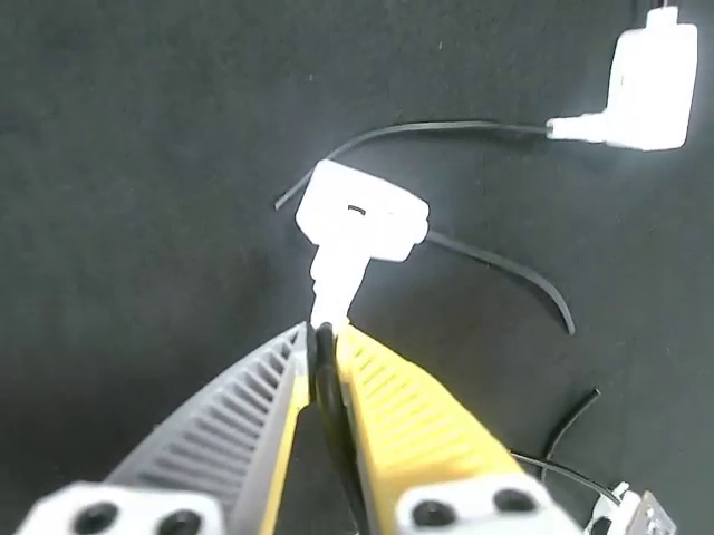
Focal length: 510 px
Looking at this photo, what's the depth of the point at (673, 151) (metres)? Looks like 0.272 metres.
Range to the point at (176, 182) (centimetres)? Depth: 20.1 centimetres.
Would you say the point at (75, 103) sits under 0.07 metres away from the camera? no
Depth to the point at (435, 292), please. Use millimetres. Depth: 262 millimetres.
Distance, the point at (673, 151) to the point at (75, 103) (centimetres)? Approximately 28.6 centimetres.
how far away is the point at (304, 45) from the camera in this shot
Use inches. Maybe 7.8 inches.
